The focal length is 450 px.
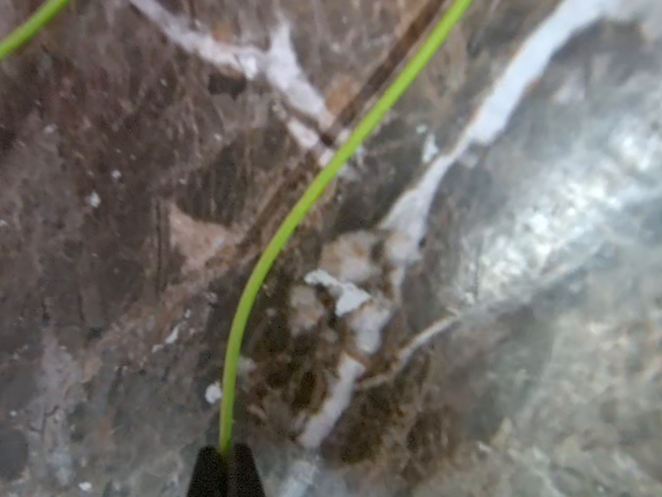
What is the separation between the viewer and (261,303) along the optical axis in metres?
0.102

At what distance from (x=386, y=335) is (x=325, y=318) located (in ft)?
0.043

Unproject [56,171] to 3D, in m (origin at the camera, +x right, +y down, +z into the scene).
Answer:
(-0.067, -0.018, 0.097)

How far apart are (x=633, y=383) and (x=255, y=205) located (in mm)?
79

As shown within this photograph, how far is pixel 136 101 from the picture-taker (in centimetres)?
9.3

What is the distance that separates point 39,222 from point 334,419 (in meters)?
0.085

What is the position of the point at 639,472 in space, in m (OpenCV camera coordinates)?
(0.057, 0.040, 0.106)

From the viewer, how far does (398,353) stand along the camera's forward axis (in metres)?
0.103

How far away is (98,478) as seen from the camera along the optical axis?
11.4cm

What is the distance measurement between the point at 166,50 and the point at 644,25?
0.088m

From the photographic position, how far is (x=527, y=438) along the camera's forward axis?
106 millimetres

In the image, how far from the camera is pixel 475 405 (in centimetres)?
10.5

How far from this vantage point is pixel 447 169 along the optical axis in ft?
0.312

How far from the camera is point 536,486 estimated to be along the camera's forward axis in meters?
0.108

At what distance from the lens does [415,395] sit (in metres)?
0.105

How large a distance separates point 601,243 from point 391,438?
0.055 metres

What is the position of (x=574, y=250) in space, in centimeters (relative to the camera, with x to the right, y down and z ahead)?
(4.4, 0.0, 9.8)

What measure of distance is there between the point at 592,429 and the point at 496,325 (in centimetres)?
2.6
